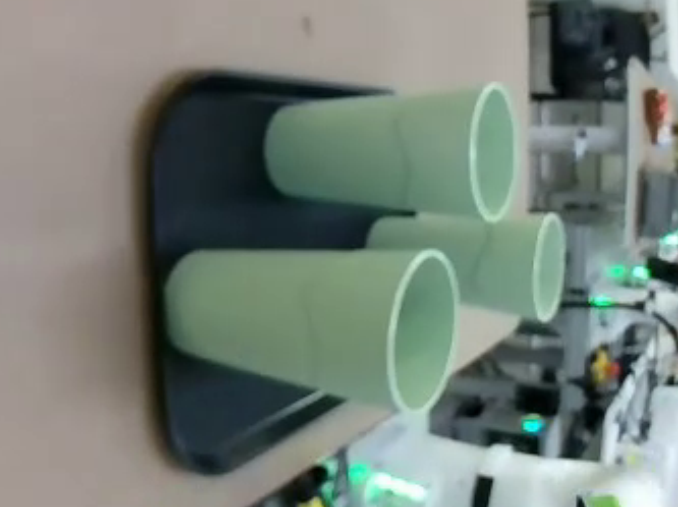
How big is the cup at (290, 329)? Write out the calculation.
Actual size ≈ 17.0 cm
Edges: (167, 329), (455, 329)
Size in the image = 455 − 167 = 288 px
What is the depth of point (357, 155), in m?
0.469
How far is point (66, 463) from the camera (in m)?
0.387
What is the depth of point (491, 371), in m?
2.649
